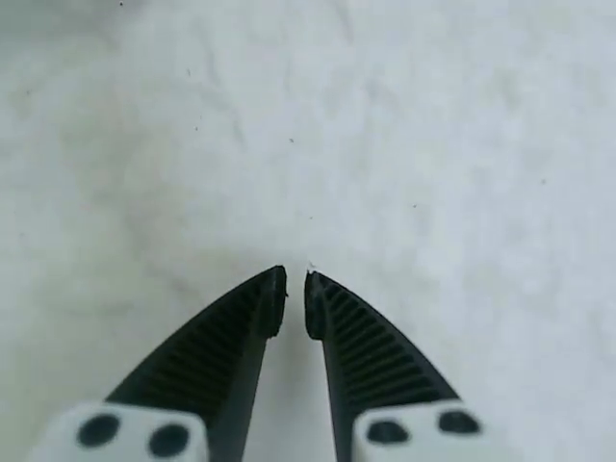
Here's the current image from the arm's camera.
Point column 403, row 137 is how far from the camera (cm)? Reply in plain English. The z-distance from the camera to point column 403, row 137 is 14.0 centimetres.
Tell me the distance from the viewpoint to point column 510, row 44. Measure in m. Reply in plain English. From the viewpoint of this photo, point column 510, row 44 is 0.138 metres away.
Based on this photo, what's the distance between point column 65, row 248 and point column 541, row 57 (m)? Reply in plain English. Point column 65, row 248 and point column 541, row 57 are 0.172 metres apart.
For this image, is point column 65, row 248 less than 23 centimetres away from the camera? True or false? true
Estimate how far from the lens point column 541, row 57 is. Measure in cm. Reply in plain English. The z-distance from the camera to point column 541, row 57 is 13.6 centimetres.
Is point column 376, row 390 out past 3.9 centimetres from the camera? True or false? true
